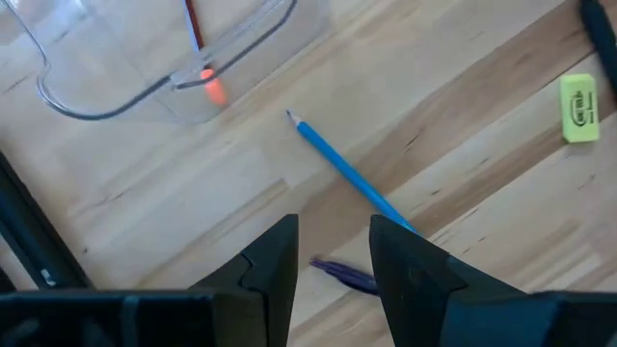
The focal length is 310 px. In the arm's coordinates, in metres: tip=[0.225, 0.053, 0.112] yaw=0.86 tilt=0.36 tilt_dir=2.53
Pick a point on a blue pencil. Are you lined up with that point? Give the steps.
Blue pencil: pixel (348, 173)
Where the gripper would land: (331, 202)
Error right in the picture ≈ 0.012 m
Error up in the picture ≈ 0.021 m
Picture right, in the arm's axes = (cos(yaw), sin(yaw)) = (cos(0.86), sin(0.86)) = (0.652, 0.758)
Picture up, in the arm's axes = (-sin(yaw), cos(yaw)) = (-0.758, 0.652)
Move = error right * picture right + error up * picture up = 0.012 * (0.652, 0.758) + 0.021 * (-0.758, 0.652) = (-0.008, 0.023) m
Target = tip + move = (0.225, 0.053) + (-0.008, 0.023) = (0.217, 0.076) m
Distance to move = sqrt((-0.008)^2 + 0.023^2) = 0.024 m
Lined up (within 0.02 m)? 0.024 >= 0.02, so no
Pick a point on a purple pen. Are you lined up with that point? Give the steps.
Purple pen: pixel (343, 275)
Where the gripper would land: (331, 202)
Error right in the picture ≈ 0.009 m
Error up in the picture ≈ -0.057 m
Picture right, in the arm's axes = (cos(yaw), sin(yaw)) = (cos(0.86), sin(0.86)) = (0.652, 0.758)
Picture up, in the arm's axes = (-sin(yaw), cos(yaw)) = (-0.758, 0.652)
Move = error right * picture right + error up * picture up = 0.009 * (0.652, 0.758) + (-0.057) * (-0.758, 0.652) = (0.049, -0.030) m
Target = tip + move = (0.225, 0.053) + (0.049, -0.030) = (0.274, 0.023) m
Distance to move = sqrt(0.049^2 + (-0.030)^2) = 0.057 m
Lined up (within 0.02 m)? 0.057 >= 0.02, so no
